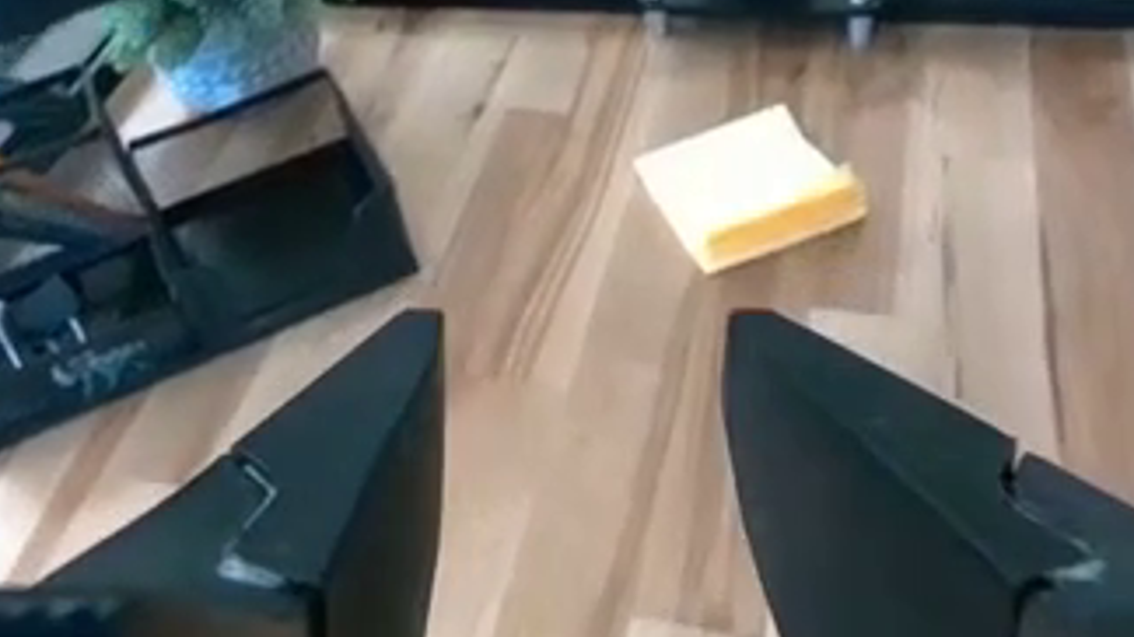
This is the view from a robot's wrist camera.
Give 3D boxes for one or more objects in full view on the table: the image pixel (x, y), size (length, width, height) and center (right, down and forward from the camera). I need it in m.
1. yellow sticky note pad: [754, 187], [0.080, 0.069, 0.017], [0.082, -0.059, 0.520] m

